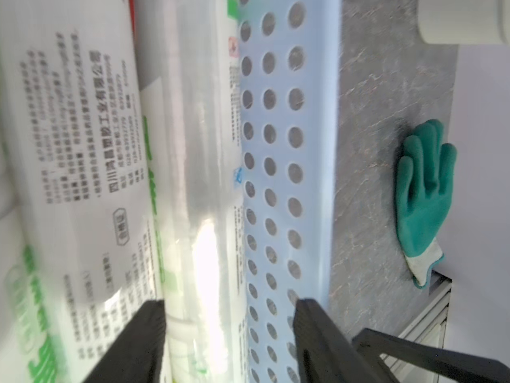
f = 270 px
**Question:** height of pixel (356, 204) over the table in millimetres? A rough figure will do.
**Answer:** 0 millimetres

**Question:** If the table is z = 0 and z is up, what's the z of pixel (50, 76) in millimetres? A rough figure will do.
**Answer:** 47 millimetres

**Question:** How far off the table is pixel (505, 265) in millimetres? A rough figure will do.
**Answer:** 61 millimetres

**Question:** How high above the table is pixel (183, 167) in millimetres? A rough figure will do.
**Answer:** 51 millimetres

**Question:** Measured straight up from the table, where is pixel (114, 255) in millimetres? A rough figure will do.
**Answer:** 48 millimetres

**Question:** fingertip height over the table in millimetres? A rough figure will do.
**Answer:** 80 millimetres

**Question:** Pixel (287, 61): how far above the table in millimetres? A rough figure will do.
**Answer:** 65 millimetres

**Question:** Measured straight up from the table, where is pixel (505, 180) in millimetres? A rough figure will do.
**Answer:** 49 millimetres

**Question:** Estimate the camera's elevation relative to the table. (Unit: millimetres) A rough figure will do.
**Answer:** 151 millimetres

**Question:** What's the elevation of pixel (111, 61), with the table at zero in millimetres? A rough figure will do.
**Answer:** 46 millimetres

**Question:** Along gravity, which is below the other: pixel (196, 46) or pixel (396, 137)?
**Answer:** Pixel (396, 137)

